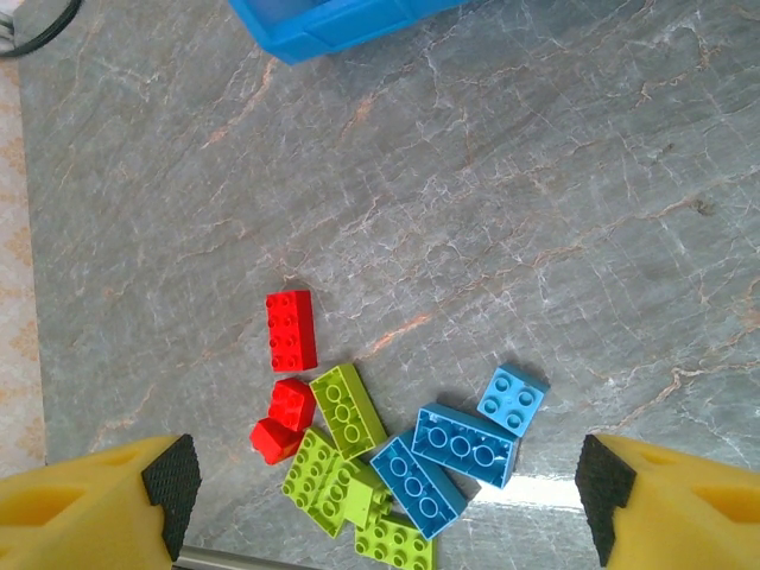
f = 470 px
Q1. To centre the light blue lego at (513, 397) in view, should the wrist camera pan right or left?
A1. right

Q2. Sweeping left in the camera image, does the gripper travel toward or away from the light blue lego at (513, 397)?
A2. away from

